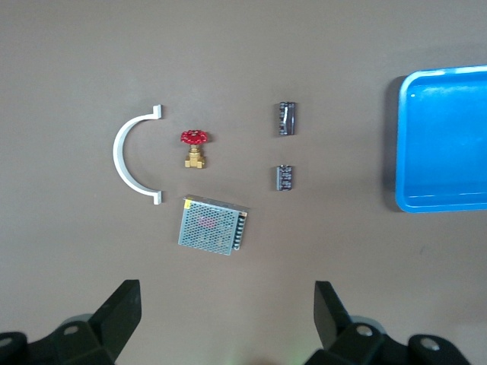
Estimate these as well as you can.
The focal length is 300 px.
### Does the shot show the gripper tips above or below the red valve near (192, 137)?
below

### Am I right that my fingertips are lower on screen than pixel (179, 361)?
no

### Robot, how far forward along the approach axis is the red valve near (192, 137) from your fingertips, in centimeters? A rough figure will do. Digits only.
41

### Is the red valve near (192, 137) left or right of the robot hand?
left

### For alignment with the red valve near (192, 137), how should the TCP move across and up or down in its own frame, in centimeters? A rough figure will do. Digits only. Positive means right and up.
[-9, 12]

